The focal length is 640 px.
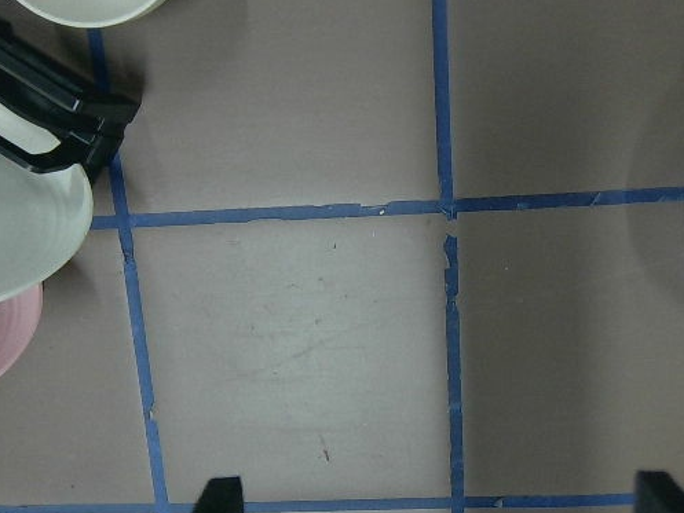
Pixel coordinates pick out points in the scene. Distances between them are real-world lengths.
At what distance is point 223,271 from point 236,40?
0.166 m

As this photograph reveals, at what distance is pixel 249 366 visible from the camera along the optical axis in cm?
50.0

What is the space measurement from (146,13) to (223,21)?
53mm

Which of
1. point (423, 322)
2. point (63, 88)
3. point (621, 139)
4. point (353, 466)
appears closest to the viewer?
point (63, 88)

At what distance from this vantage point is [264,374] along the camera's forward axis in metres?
0.500

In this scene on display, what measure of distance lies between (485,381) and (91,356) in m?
0.307

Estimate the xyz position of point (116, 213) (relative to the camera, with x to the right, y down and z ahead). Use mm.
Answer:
(-167, -32, 485)

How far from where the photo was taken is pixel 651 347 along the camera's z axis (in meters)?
0.462

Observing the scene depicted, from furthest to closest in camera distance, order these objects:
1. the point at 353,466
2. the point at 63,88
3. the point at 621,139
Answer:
the point at 353,466 → the point at 621,139 → the point at 63,88

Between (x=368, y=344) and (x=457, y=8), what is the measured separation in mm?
248

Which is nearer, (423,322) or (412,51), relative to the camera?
(412,51)

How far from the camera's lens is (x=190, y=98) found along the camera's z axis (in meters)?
0.461

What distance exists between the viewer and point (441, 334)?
18.81 inches

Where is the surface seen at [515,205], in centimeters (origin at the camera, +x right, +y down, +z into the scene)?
(12.4, -3.7, 45.2)

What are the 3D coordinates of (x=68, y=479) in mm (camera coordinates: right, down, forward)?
(-224, 183, 537)

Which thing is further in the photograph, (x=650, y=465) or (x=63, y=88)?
(x=650, y=465)

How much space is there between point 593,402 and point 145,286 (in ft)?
1.157

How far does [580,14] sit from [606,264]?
0.175m

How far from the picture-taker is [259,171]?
0.467 metres

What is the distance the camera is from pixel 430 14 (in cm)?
43.1

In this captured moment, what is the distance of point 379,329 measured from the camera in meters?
0.482

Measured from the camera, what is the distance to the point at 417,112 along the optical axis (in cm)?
44.6

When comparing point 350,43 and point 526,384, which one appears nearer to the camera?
point 350,43
